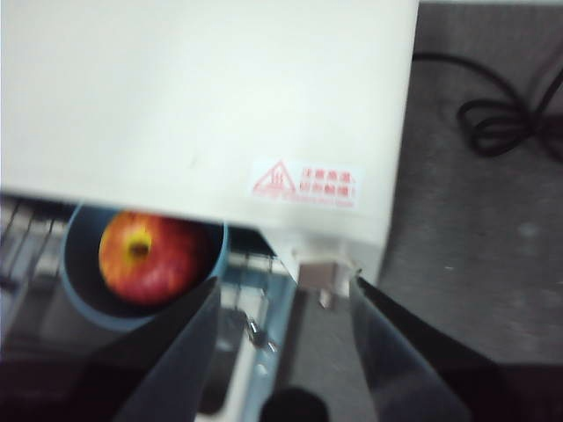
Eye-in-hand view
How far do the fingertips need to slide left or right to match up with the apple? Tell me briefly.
Maybe 9 cm left.
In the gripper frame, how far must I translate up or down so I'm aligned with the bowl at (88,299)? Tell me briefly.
8 cm down relative to the gripper axis.
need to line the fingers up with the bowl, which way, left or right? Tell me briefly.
Should be left.
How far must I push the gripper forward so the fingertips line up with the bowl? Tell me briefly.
About 11 cm along the axis.
